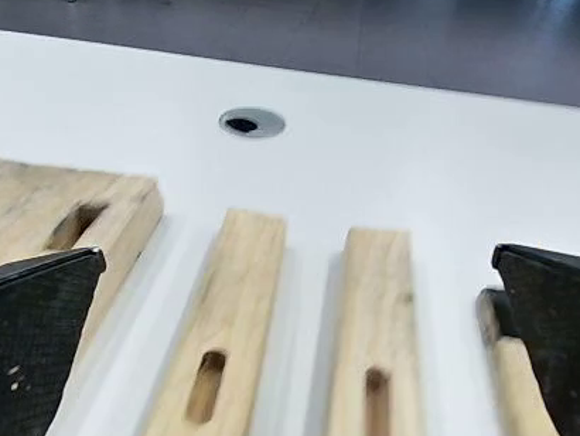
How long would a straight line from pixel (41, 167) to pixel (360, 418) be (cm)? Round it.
Roughly 20 cm in a straight line.
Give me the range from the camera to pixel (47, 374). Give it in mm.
It's roughly 76 mm from the lens.
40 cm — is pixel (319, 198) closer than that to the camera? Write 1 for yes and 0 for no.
1
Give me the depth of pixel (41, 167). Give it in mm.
Estimated at 234 mm.
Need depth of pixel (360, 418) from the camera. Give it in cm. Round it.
About 14 cm.
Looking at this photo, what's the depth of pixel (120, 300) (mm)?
Pixel (120, 300) sits about 205 mm away.
